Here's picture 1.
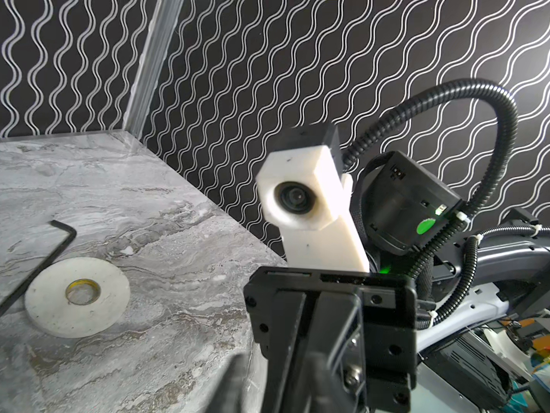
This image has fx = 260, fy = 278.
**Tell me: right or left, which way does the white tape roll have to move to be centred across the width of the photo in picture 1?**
Right.

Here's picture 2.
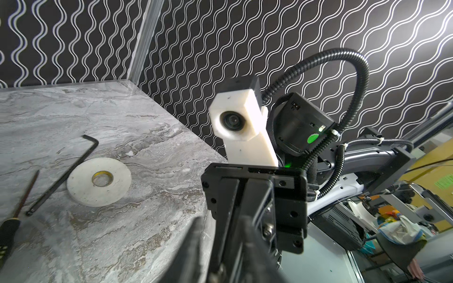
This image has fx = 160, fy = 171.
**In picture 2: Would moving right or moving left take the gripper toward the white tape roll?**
Left.

